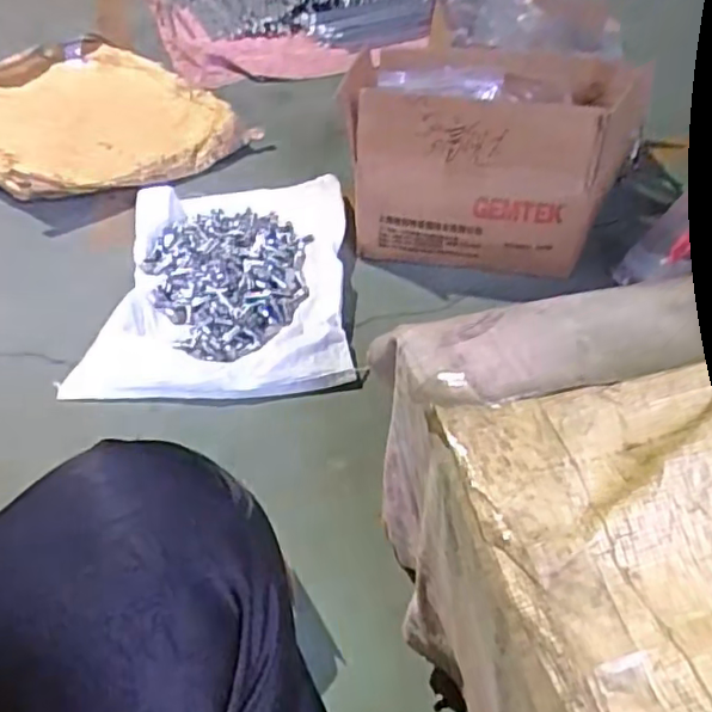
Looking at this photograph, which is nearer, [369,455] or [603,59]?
[369,455]

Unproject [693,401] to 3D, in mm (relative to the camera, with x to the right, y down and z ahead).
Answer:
(207, 28, 436)

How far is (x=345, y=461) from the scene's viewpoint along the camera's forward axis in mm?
830

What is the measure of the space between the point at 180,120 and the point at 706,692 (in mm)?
1544

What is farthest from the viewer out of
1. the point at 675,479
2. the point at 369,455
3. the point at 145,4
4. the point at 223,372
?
the point at 145,4

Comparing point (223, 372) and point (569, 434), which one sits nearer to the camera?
point (569, 434)

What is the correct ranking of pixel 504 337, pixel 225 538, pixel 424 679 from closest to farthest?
1. pixel 225 538
2. pixel 504 337
3. pixel 424 679

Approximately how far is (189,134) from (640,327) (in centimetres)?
125.1

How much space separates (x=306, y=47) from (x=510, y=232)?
130.7cm

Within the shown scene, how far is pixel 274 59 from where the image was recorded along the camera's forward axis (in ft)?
6.923

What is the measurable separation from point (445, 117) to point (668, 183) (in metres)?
0.625

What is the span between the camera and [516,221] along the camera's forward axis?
1065 millimetres

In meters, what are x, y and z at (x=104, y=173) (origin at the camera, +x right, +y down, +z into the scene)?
(-0.525, -0.380, 1.481)

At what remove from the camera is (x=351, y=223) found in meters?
1.152

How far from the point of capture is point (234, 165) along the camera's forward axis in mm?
1456

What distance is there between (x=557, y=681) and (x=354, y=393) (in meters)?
0.602

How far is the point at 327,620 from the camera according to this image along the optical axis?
0.700 m

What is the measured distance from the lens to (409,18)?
2157 mm

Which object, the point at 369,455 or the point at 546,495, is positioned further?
the point at 369,455

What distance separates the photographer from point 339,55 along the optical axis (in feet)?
6.936

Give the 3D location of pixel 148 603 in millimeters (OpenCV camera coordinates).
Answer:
(-79, 95, 271)

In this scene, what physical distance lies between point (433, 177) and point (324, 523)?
55.4cm

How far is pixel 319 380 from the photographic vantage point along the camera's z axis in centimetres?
94.7
